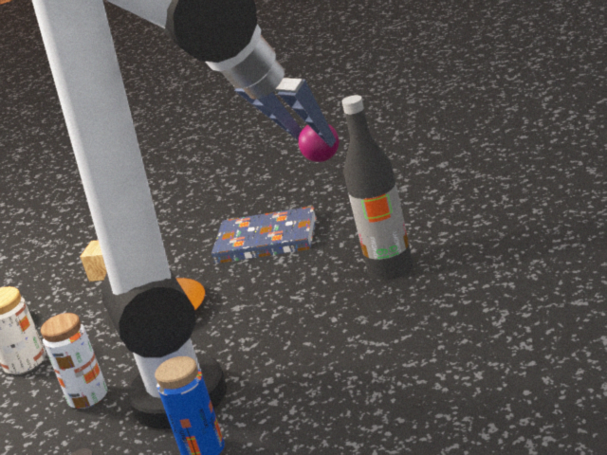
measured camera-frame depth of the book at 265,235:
7 ft
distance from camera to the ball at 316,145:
5 ft
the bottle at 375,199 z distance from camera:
6 ft
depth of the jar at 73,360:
6 ft
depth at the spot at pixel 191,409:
5 ft
